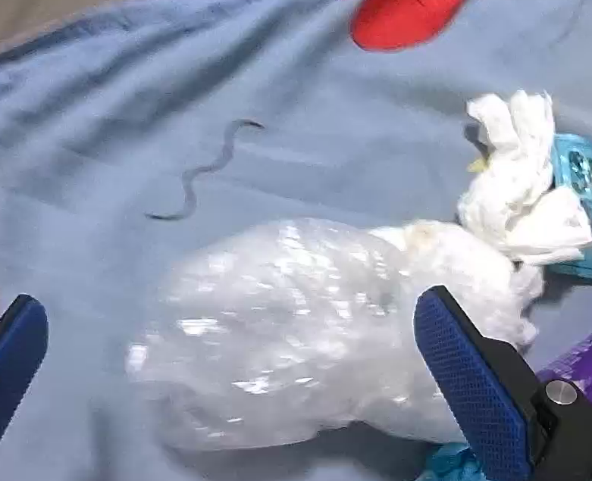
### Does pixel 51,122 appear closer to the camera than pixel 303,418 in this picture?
No.

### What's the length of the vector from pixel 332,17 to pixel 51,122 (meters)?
0.141 m.

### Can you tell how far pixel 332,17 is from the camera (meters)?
0.205 m.

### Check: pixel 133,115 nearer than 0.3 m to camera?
Yes.

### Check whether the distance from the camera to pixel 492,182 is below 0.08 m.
No.

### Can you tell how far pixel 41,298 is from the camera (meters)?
0.167 m.

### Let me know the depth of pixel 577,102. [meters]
0.211 m.

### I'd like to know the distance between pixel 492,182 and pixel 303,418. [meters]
0.117 m.

